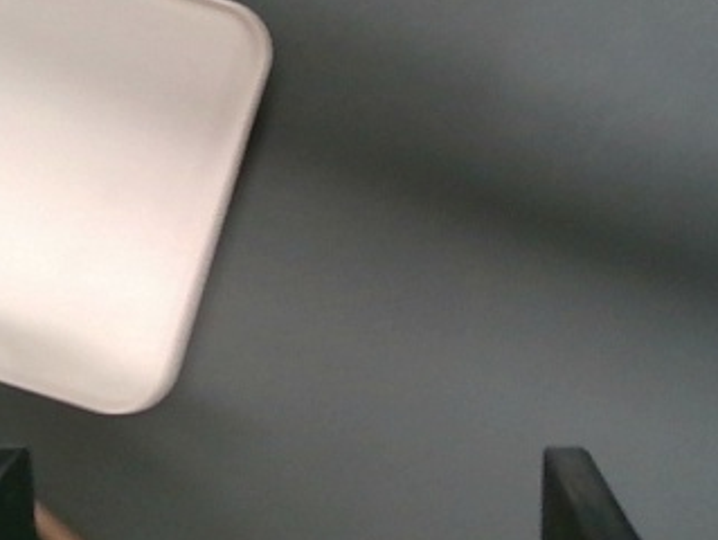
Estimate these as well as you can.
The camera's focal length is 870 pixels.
The depth of the spot at pixel 86,448 is 21.9in.
In camera coordinates, the spot at pixel 631,93 has a depth of 22.2in.
The range from the camera to the spot at pixel 196,487 is 22.1in.
The distance from the camera to the spot at pixel 485,70 is 21.9in.
The range from the camera to the spot at pixel 687,379 is 22.8in.
The z-distance from the camera to the spot at pixel 413,257 is 22.1in.
Along the camera's viewing axis, the spot at pixel 235,293 is 21.9in out.
